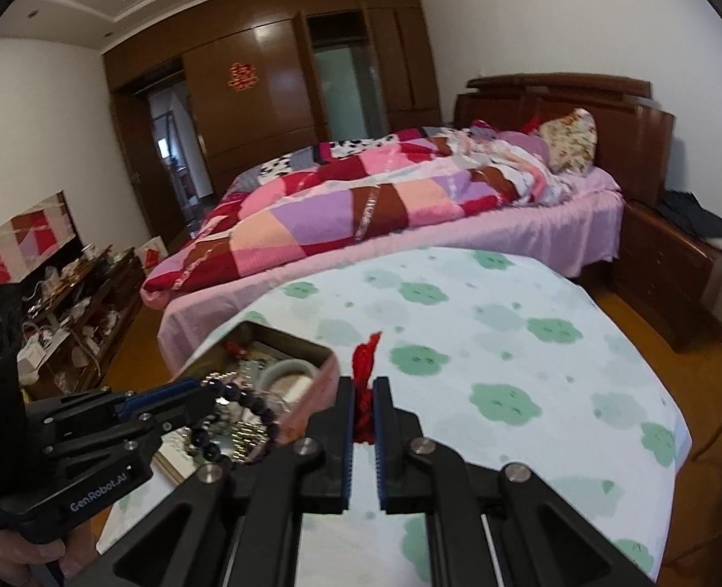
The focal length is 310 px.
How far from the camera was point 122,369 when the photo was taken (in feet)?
4.383

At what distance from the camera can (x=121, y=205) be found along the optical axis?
232.2 centimetres

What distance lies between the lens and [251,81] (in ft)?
8.123

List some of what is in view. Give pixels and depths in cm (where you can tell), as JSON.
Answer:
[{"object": "bead bracelet", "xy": [237, 418]}, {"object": "tin", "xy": [288, 340], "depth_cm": 34.1}, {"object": "red cord", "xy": [366, 368]}]

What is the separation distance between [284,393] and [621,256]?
150.6 cm

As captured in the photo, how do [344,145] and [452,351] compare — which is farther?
[344,145]

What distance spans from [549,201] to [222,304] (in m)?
1.216

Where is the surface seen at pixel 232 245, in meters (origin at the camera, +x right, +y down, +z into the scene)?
(-0.404, -0.156, 0.911)

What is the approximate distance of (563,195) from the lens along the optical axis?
3.299 ft

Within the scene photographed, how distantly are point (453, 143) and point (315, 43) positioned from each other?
2.806 metres

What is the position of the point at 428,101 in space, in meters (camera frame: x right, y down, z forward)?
(0.753, -2.172, 2.941)

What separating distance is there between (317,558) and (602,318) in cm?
39.9

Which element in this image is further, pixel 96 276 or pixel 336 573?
pixel 96 276

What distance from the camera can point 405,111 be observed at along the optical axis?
2.943 m

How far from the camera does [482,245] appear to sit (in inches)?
36.93

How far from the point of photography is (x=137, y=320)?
5.740ft

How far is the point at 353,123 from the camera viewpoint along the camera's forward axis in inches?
141.31

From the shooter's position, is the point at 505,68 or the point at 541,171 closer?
the point at 541,171
